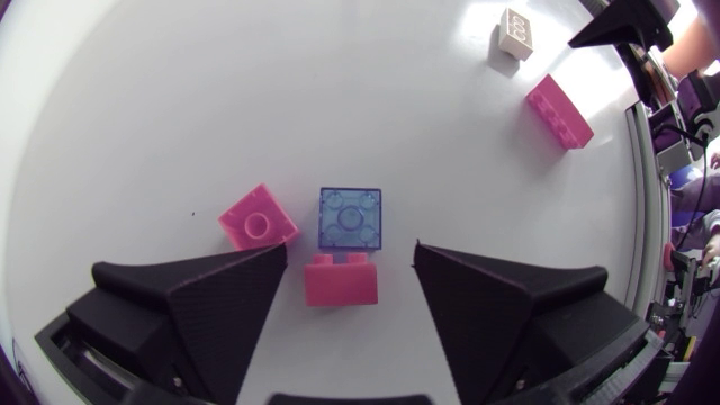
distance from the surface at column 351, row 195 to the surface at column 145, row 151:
16 centimetres
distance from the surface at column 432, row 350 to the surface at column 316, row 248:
9 centimetres
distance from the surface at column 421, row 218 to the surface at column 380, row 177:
3 centimetres
